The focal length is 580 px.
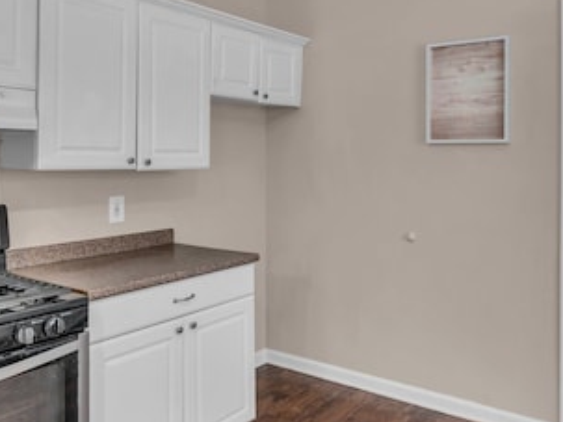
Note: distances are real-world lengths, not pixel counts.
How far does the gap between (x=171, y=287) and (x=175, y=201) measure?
91cm

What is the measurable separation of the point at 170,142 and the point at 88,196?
0.48 meters

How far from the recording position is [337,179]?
3.53 meters

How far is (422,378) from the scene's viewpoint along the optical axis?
3.27 metres

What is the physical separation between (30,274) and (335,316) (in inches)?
72.5

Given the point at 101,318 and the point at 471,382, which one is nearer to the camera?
the point at 101,318

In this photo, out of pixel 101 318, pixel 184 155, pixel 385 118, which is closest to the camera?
pixel 101 318

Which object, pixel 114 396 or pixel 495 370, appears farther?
pixel 495 370

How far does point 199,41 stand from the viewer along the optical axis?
2.81 meters

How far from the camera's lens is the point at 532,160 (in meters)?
2.83

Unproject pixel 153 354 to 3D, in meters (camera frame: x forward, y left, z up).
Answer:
(2.38, 0.51, -0.57)

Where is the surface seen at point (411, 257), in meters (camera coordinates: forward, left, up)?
(3.28, -0.74, -0.26)

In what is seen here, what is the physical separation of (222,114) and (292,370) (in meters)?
1.69

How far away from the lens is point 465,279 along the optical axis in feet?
10.1

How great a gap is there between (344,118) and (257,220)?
2.93ft

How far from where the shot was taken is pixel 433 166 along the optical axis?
10.3 ft

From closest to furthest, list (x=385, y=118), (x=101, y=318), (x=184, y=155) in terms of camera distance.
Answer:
(x=101, y=318) < (x=184, y=155) < (x=385, y=118)

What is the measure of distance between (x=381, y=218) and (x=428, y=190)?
13.2 inches

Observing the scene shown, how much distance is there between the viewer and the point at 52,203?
2652mm

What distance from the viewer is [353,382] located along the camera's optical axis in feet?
11.6

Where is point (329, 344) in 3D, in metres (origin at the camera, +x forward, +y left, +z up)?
(3.64, -0.30, -0.82)

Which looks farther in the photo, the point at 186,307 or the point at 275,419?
the point at 275,419

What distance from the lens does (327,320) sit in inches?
143
